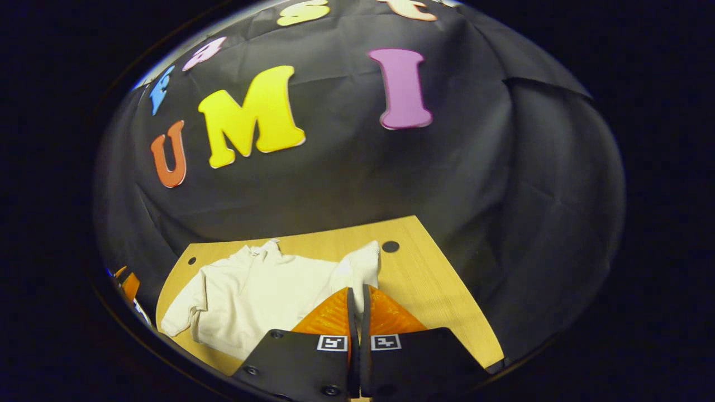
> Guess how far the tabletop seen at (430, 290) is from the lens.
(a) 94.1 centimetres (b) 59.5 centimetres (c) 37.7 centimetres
c
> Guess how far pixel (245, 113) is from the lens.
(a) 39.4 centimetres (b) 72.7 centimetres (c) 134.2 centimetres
a
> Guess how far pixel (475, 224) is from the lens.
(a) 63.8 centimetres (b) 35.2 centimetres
a
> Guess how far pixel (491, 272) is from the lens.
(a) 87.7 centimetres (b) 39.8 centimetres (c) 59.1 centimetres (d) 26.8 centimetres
c
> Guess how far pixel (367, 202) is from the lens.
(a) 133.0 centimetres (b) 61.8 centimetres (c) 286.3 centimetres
b
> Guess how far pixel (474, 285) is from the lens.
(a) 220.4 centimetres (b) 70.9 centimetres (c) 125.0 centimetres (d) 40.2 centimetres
b
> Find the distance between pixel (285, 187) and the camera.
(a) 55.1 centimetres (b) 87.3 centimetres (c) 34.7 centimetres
a
